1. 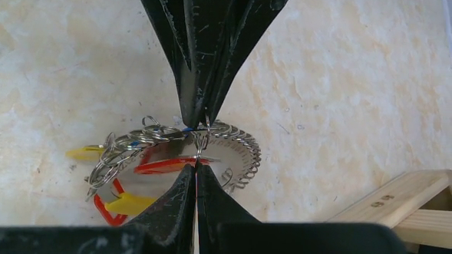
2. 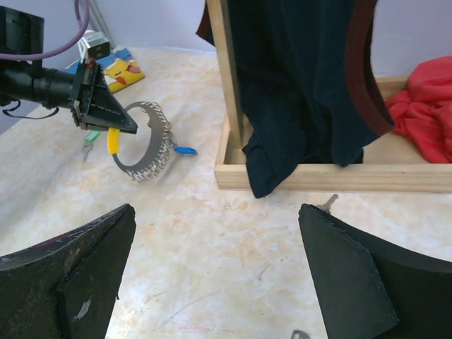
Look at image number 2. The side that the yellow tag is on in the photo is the left.
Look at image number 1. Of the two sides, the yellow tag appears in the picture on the left.
